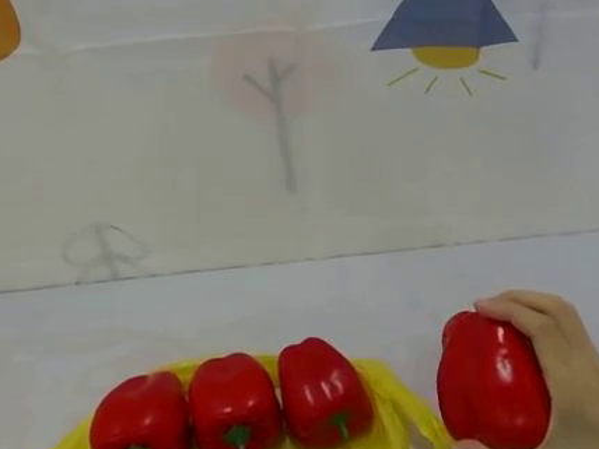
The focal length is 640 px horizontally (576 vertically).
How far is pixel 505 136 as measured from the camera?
65.7cm

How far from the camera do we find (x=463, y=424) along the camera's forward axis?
0.402 m

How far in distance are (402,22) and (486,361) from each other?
335mm

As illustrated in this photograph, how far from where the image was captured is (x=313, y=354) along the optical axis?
56.8 cm

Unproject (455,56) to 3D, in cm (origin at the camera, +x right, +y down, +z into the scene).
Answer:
(15.0, -17.7, 58.3)

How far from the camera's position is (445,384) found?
0.420 meters

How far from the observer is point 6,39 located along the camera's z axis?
21.88 inches

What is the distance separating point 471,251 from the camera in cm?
74.9

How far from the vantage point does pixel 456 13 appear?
0.546m

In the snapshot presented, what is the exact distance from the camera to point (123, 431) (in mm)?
533

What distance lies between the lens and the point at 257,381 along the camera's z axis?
1.829 feet

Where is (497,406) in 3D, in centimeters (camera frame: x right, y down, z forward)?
(12.0, 12.0, 39.4)

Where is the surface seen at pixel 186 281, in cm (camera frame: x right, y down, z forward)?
(-12.5, 6.9, 75.8)

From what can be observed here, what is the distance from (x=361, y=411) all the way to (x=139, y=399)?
0.604ft
